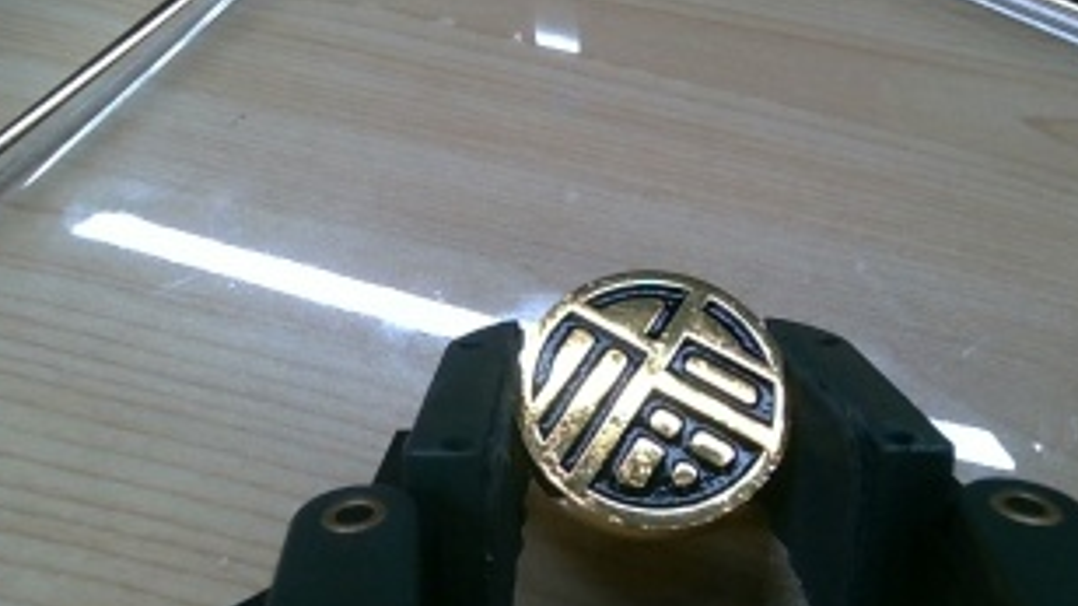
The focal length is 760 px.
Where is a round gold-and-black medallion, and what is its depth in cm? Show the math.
Pixel: (652, 401)
Edges: (523, 401), (785, 401)
Size in the image = 785 - 523 = 262 px
Actual size ≈ 2.9 cm
Depth = focal length * actual size / size in the image = 760 * 2.9 / 262 = 8.4 cm
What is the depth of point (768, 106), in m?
0.147
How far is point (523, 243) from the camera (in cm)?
13.3
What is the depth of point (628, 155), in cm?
14.2
